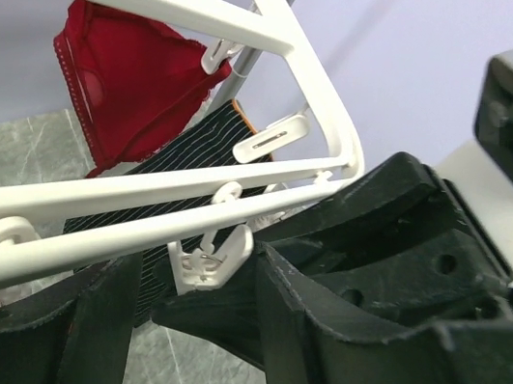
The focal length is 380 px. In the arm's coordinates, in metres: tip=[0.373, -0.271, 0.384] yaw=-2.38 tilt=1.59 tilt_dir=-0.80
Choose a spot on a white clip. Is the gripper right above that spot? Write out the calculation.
White clip: pixel (212, 260)
Going straight down, the gripper lands at: (197, 247)
Offset right in the image ≈ 0.010 m
Offset up in the image ≈ 0.000 m
Image right, in the arm's axes = (cos(yaw), sin(yaw)) = (cos(-2.38), sin(-2.38)) = (-0.724, -0.690)
Image up, in the arm's axes = (-sin(yaw), cos(yaw)) = (0.690, -0.724)
Move = offset right × image right + offset up × image up = 0.010 × (-0.724, -0.690) + 0.000 × (0.690, -0.724) = (-0.007, -0.007) m
New position = tip + move = (0.373, -0.271) + (-0.007, -0.007) = (0.366, -0.278) m
Length of the move = √((-0.007)² + (-0.007)²) = 0.010 m
Lined up (within 0.02 m)? 0.010 < 0.02, so yes
